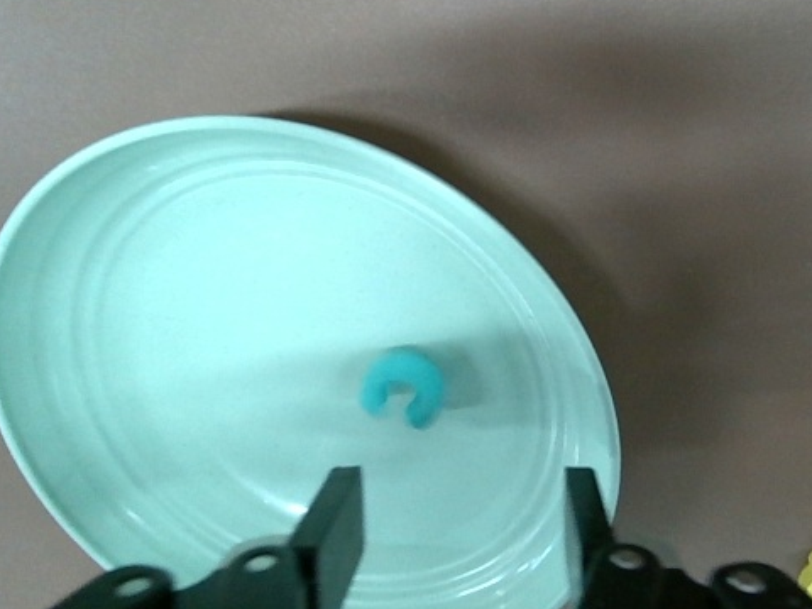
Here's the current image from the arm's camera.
Question: Am I, at my fingertips, closer than 24 cm to the green plate at (x=127, y=264)? Return a boolean.
Answer: true

